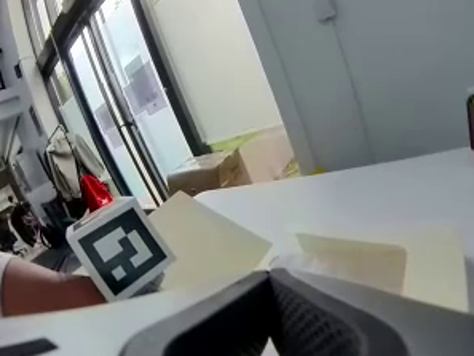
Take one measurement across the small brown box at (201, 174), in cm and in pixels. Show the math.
True span: about 50.2 cm
Endpoints: (168, 182), (243, 165)
Apparent span = sqrt((243 - 168)^2 + (182 - 165)^2) = 77 px
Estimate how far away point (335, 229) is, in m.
0.316
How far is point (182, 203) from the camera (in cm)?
47.6
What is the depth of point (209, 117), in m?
1.747
